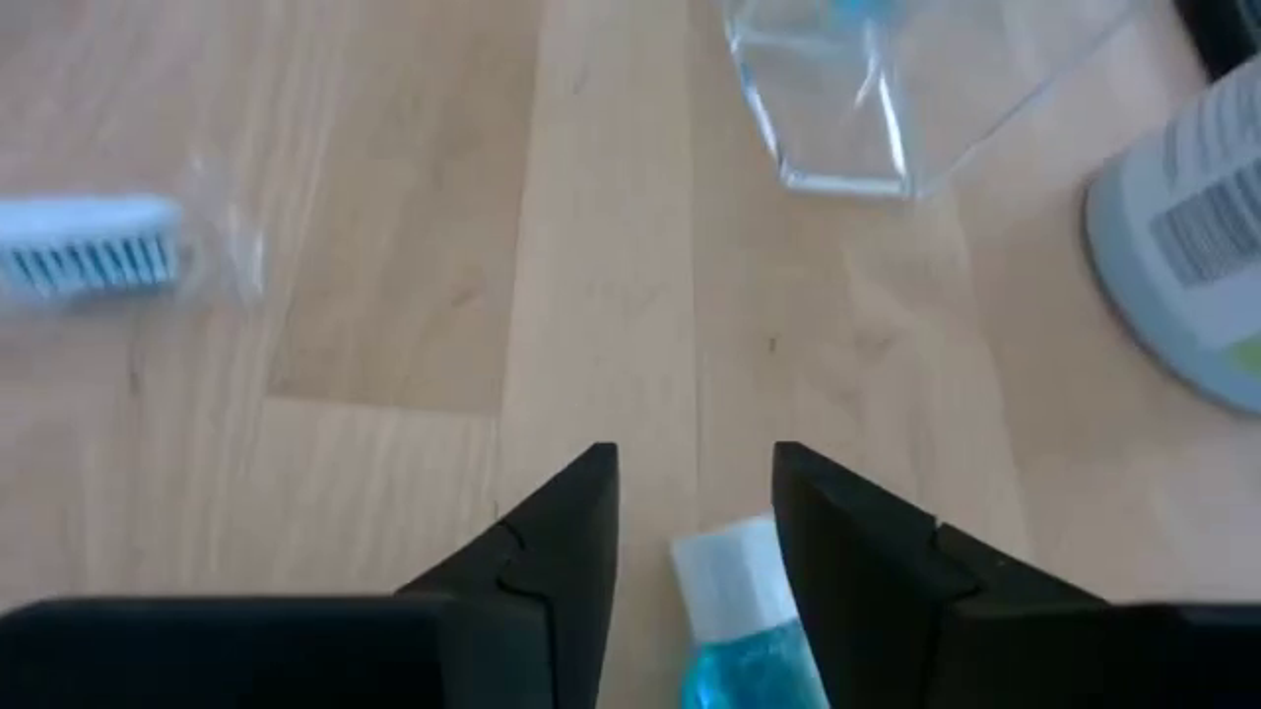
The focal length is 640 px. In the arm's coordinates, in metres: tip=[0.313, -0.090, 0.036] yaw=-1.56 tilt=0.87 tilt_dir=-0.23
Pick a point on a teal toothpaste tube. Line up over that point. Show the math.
Teal toothpaste tube: at (733, 599)
Where the gripper would land: (632, 517)
Offset right in the picture ≈ 0.017 m
Offset up in the picture ≈ -0.018 m
Picture right, in the arm's axes = (cos(yaw), sin(yaw)) = (cos(-1.56), sin(-1.56)) = (0.011, -1.000)
Picture up, in the arm's axes = (-sin(yaw), cos(yaw)) = (1.000, 0.011)
Move = offset right · picture right + offset up · picture up = 0.017 · (0.011, -1.000) + (-0.018) · (1.000, 0.011) = (-0.018, -0.017) m
Goal = tip + move = (0.313, -0.090) + (-0.018, -0.017) = (0.295, -0.107) m
Distance to move = √((-0.018)² + (-0.017)²) = 0.025 m
Lined up already (within 0.02 m)? 0.025 ≥ 0.02, so no
